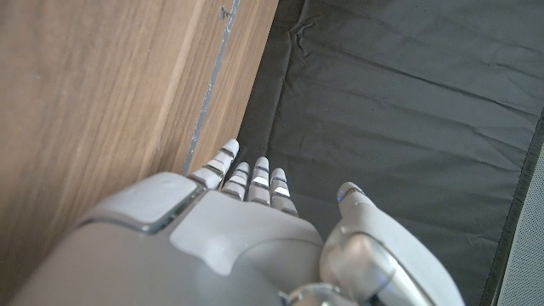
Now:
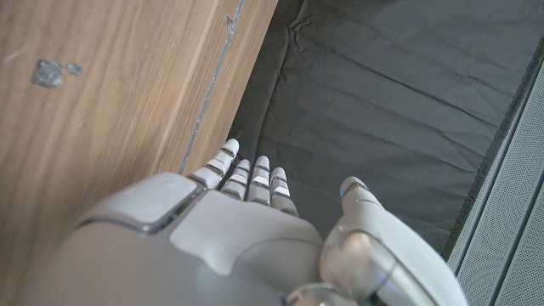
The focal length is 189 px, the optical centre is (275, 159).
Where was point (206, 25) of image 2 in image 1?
[195, 12]
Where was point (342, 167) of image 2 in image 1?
[362, 176]
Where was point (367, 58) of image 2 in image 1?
[379, 55]
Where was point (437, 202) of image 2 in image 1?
[477, 209]
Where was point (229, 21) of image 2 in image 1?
[224, 14]
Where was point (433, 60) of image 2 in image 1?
[453, 50]
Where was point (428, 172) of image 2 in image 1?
[463, 174]
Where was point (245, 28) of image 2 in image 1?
[244, 29]
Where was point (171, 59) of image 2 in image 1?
[143, 51]
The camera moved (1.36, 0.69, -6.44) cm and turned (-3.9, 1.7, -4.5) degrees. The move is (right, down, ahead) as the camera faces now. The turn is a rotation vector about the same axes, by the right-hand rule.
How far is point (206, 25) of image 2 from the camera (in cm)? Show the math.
Same point in image 1: (195, 12)
Lens distortion: small, but non-square pixels can throw off triangulation
Estimated depth ≈ 22.8 cm
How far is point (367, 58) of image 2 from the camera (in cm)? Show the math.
Same point in image 1: (379, 55)
Lens distortion: small, but non-square pixels can throw off triangulation
Estimated depth ≈ 58.9 cm
